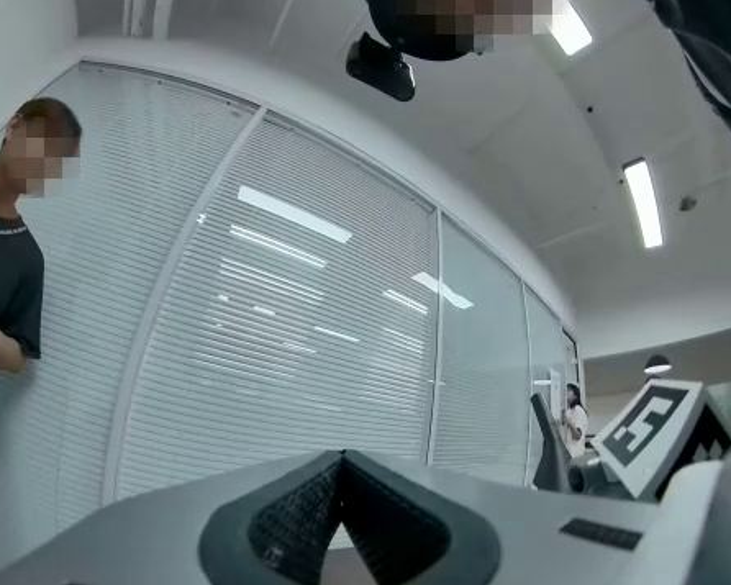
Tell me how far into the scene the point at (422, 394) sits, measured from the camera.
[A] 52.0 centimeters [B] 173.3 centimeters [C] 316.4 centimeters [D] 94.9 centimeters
[D]
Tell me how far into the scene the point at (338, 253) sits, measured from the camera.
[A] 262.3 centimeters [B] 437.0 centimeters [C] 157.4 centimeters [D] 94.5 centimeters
[D]
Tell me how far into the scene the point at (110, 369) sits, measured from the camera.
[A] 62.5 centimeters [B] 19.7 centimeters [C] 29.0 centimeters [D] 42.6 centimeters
[D]
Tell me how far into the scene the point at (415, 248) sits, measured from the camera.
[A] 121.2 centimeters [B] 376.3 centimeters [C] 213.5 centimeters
[A]
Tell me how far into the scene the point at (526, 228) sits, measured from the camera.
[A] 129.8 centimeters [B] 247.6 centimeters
[B]
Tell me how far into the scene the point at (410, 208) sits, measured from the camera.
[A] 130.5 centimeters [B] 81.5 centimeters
[A]
